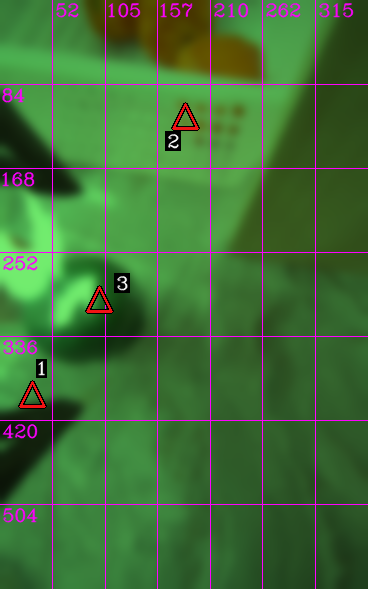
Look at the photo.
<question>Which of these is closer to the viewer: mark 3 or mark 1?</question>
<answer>Mark 3</answer>
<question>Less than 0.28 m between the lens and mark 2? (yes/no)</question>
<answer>Yes</answer>
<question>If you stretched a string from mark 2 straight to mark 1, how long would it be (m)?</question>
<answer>0.220 m</answer>
